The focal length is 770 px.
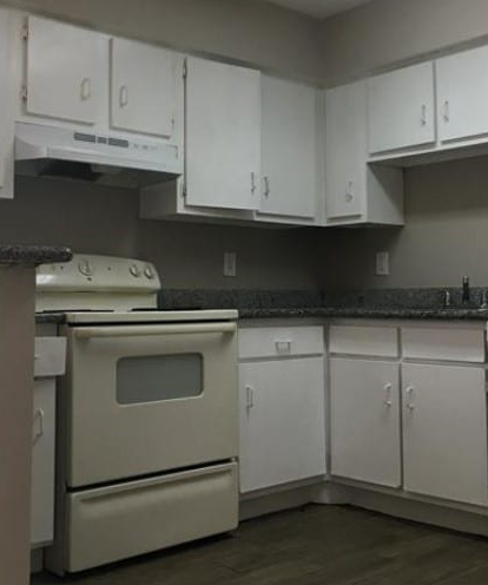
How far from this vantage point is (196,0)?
355 centimetres

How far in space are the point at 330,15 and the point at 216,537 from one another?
2610mm

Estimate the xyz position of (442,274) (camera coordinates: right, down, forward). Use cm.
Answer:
(98, -9, 376)

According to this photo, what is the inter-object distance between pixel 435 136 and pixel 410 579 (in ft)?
6.33

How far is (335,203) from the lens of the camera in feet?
12.9

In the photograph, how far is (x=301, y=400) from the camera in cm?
342

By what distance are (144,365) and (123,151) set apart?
900mm

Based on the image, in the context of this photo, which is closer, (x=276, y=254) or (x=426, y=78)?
(x=426, y=78)

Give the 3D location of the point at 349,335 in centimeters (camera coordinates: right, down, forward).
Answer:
(47, 19, 343)

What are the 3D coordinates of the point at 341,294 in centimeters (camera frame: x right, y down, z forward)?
(54, 1, 427)

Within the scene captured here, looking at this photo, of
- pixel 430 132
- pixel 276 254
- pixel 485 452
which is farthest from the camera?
pixel 276 254

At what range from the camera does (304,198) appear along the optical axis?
390 cm

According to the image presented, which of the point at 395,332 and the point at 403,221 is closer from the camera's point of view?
the point at 395,332

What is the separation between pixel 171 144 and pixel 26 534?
195 centimetres

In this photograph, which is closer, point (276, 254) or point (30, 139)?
point (30, 139)

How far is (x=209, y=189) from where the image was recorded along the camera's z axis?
3516 mm

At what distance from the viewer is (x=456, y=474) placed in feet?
9.77

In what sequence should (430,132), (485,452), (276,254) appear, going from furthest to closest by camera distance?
1. (276,254)
2. (430,132)
3. (485,452)

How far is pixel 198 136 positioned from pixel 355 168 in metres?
0.83

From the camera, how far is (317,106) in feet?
13.1

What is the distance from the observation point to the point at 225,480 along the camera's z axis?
301cm

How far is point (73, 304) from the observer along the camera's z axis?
3037 millimetres

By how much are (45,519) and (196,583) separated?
533 millimetres
